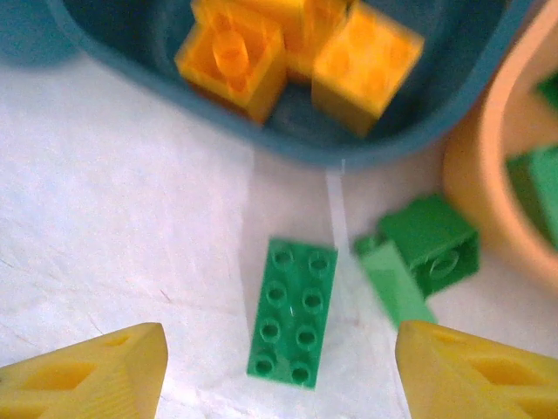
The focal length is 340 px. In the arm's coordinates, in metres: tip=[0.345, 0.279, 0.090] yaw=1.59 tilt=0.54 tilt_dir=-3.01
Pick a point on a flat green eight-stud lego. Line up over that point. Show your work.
Flat green eight-stud lego: pixel (292, 312)
Where the gripper would land: (288, 301)
Error right in the picture ≈ 0.001 m
Error up in the picture ≈ -0.005 m
Picture right, in the arm's axes = (cos(yaw), sin(yaw)) = (cos(1.59), sin(1.59)) = (-0.019, 1.000)
Picture up, in the arm's axes = (-sin(yaw), cos(yaw)) = (-1.000, -0.019)
Move = error right × picture right + error up × picture up = 0.001 × (-0.019, 1.000) + (-0.005) × (-1.000, -0.019) = (0.005, 0.001) m
Goal = tip + move = (0.345, 0.279) + (0.005, 0.001) = (0.350, 0.280) m
Length of the move = √(0.005² + 0.001²) = 0.005 m
Already lined up (within 0.02 m)? 0.005 < 0.02, so yes
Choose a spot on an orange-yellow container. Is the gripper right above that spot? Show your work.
Orange-yellow container: pixel (487, 180)
Where the gripper would land: (288, 301)
Error right in the picture ≈ 0.063 m
Error up in the picture ≈ 0.045 m
Picture right, in the arm's axes = (cos(yaw), sin(yaw)) = (cos(1.59), sin(1.59)) = (-0.019, 1.000)
Picture up, in the arm's axes = (-sin(yaw), cos(yaw)) = (-1.000, -0.019)
Move = error right × picture right + error up × picture up = 0.063 × (-0.019, 1.000) + 0.045 × (-1.000, -0.019) = (-0.046, 0.062) m
Goal = tip + move = (0.345, 0.279) + (-0.046, 0.062) = (0.299, 0.341) m
Length of the move = √((-0.046)² + 0.062²) = 0.077 m
Lined up (within 0.02 m)? 0.077 ≥ 0.02, so no
